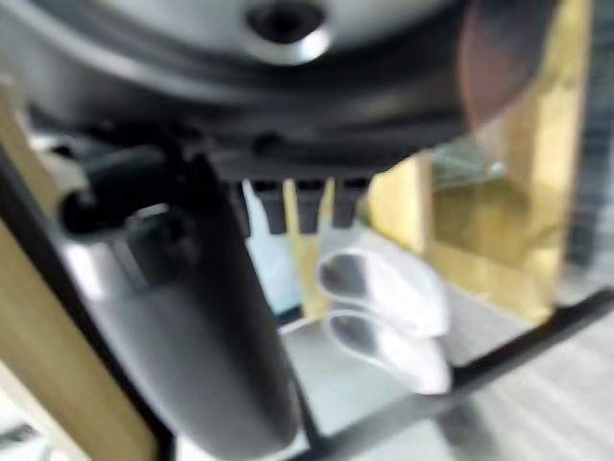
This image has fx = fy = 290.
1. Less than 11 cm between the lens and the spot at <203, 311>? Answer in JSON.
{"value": true}
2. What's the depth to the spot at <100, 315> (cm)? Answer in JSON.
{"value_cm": 6.7}
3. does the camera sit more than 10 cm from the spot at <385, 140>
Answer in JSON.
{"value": false}
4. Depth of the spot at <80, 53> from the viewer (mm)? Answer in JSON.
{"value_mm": 45}
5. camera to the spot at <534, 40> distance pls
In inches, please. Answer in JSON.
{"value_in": 2.1}
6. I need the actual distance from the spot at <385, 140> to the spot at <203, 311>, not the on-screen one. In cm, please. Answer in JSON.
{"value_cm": 5.8}
